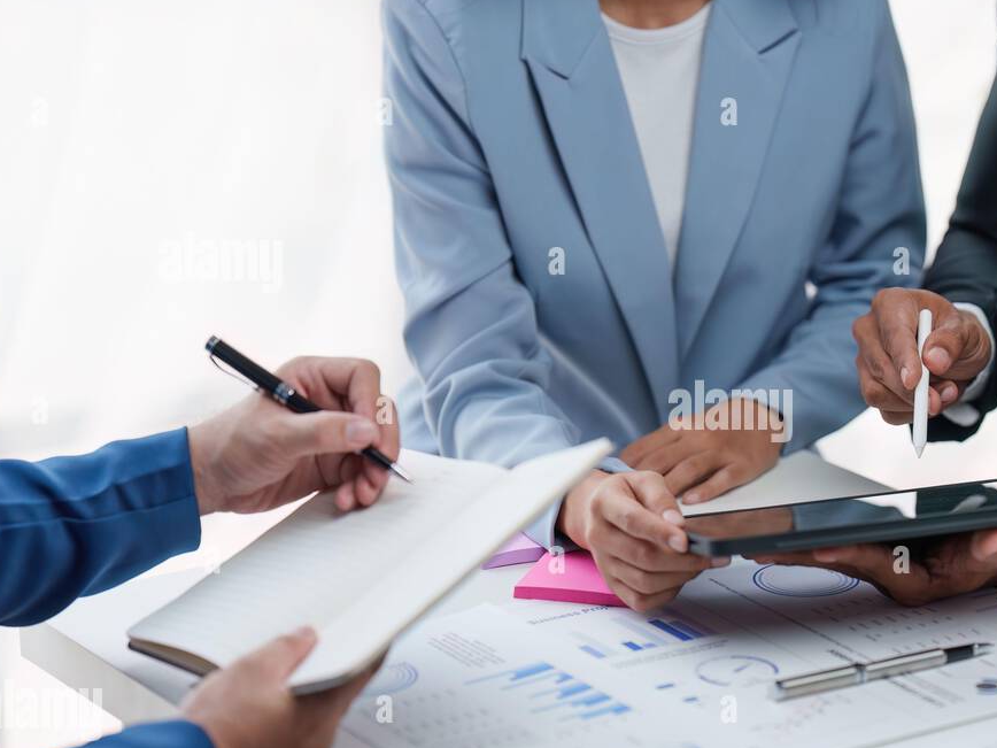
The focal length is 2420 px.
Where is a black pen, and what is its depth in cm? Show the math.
Position in the image: (875, 668)
Opposite edges: (771, 692), (992, 645)
Size in pixels = √((992 − 771)² + (692 − 645)²) = 226 px
Physical size ≈ 10.6 cm
Depth = focal length × physical size ÷ size in pixels = 2420 × 10.6 ÷ 226 = 113.5 cm
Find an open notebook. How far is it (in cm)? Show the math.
Position in the image: (357, 565)
Opposite edges: (152, 655), (609, 448)
Size in pixels = √((609 − 152)² + (655 − 448)²) = 502 px
Physical size ≈ 23.3 cm
Depth = focal length × physical size ÷ size in pixels = 2420 × 23.3 ÷ 502 = 112.3 cm
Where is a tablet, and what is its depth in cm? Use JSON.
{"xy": [888, 516], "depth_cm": 114.6}
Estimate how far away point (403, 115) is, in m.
1.533
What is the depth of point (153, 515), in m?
1.218
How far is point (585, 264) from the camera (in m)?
1.549
